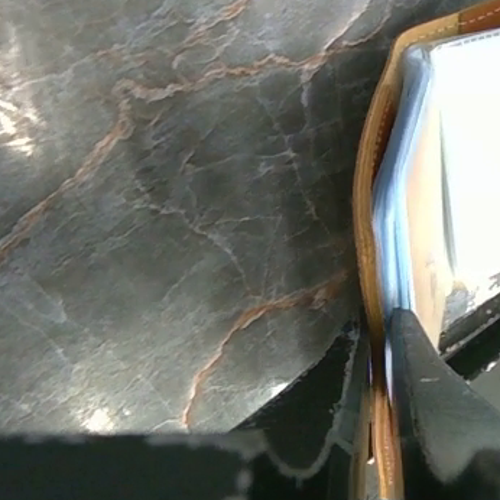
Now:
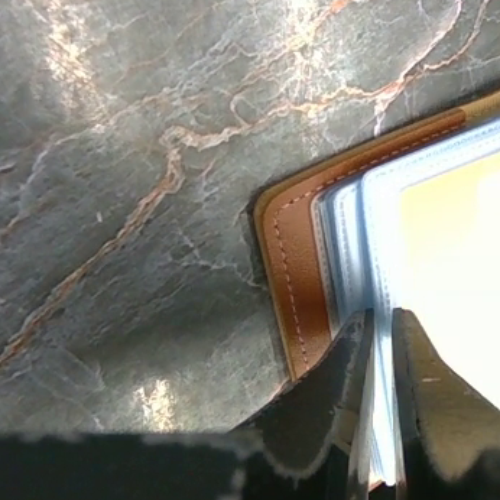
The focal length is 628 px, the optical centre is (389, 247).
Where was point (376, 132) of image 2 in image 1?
[303, 99]
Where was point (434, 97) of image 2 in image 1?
[354, 71]
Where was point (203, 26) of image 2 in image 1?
out of view
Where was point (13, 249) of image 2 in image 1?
out of view
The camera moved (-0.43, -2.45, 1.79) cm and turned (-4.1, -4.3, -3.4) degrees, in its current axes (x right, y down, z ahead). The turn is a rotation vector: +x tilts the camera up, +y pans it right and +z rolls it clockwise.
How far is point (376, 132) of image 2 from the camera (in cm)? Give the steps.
Same point in image 1: (303, 99)
Lens distortion: small
Corrected for the turn = (303, 99) rotated by (4.1, 4.3, 3.4) degrees = (360, 48)
Parallax in y = 48 - 132 = -84 px
Pixels from centre = 48 - 247 = -199 px
Depth = (focal length * move down - pixels from centre * move ahead) / parallax = (628 * (-2.45) - (-199) * 1.79) / (-84) = (-1538.6 - (-356.21)) / (-84) = -1182.39 / (-84) = 14.1 cm
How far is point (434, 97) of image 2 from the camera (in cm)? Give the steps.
Same point in image 1: (354, 71)
Lens distortion: small
Corrected for the turn = (354, 71) rotated by (4.1, 4.3, 3.4) degrees = (413, 21)
Parallax in y = 21 - 97 = -76 px
Pixels from centre = 21 - 247 = -226 px
Depth = (focal length * move down - pixels from centre * move ahead) / parallax = (628 * (-2.45) - (-226) * 1.79) / (-76) = (-1538.6 - (-404.54)) / (-76) = -1134.06 / (-76) = 14.9 cm
